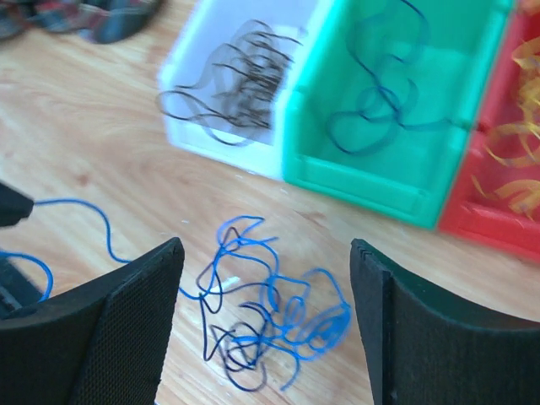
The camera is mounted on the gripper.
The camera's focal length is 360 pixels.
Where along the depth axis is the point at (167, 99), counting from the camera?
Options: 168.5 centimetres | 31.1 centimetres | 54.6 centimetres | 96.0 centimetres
31.1 centimetres
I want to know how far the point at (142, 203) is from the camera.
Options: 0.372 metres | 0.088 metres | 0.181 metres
0.372 metres
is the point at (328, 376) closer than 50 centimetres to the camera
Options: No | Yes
Yes
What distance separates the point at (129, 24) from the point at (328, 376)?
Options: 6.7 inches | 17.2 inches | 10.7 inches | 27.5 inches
17.2 inches
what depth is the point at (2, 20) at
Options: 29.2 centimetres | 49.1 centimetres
49.1 centimetres
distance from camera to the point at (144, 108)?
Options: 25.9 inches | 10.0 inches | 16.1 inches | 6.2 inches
16.1 inches
